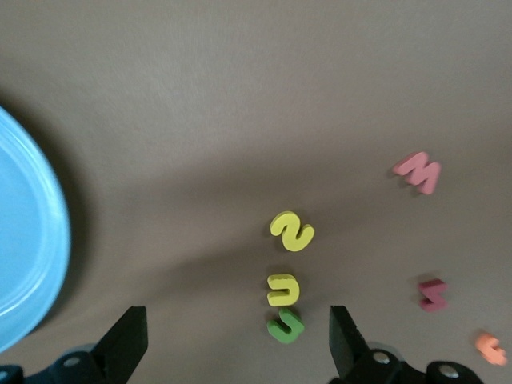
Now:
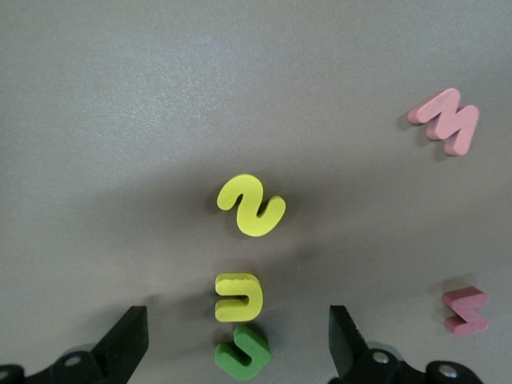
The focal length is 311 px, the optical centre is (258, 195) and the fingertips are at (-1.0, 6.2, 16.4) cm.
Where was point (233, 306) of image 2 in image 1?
[280, 295]
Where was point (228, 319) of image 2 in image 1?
[277, 304]
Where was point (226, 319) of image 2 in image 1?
[276, 304]
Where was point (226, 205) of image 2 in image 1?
[276, 232]
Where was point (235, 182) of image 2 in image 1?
[282, 218]
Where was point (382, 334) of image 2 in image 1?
[377, 312]
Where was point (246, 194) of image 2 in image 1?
[289, 225]
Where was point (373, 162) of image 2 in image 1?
[370, 200]
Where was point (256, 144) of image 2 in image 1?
[294, 192]
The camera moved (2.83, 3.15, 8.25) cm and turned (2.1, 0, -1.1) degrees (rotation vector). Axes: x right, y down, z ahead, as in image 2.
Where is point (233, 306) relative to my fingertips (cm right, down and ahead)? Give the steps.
In image 1: (280, 295)
Lens distortion: small
Without the rotation = (280, 295) rotated by (-2.1, 0, 1.1) degrees = (278, 308)
Shift in x = 278 - 233 = 45 px
Pixels from centre = 278 - 258 = 20 px
Depth = (focal length × move right - pixels from centre × move ahead) / shift = (311 × 2.83 - 20 × 8.25) / 45 = (880.13 - 165) / 45 = 715.13 / 45 = 15.9 cm
Right of the camera = (x - centre x) × depth / focal length = (233 - 258) × 15.9 / 311 = -1.3 cm
Down from the camera = (y - centre y) × depth / focal length = (306 - 195) × 15.9 / 311 = 5.7 cm
Offset = (right, down, depth) - fingertips = (-1.3, 5.7, 15.9) - (-1.0, 6.2, 16.4) = (-0.3, -0.5, -0.5) cm
Would the fingertips close on that exact spot? yes
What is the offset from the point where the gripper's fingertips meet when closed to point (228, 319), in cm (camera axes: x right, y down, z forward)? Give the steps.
In image 1: (277, 304)
Lens distortion: small
Without the rotation = (277, 304) rotated by (-2.1, 0, 1.1) degrees = (275, 317)
Shift in x = 275 - 228 = 47 px
Pixels from centre = 275 - 258 = 17 px
Depth = (focal length × move right - pixels from centre × move ahead) / shift = (311 × 2.83 - 17 × 8.25) / 47 = (880.13 - 140.25) / 47 = 739.88 / 47 = 15.7 cm
Right of the camera = (x - centre x) × depth / focal length = (228 - 258) × 15.7 / 311 = -1.5 cm
Down from the camera = (y - centre y) × depth / focal length = (319 - 195) × 15.7 / 311 = 6.3 cm
Offset = (right, down, depth) - fingertips = (-1.5, 6.3, 15.7) - (-1.0, 6.2, 16.4) = (-0.5, 0.1, -0.7) cm
Would the fingertips close on that exact spot? yes
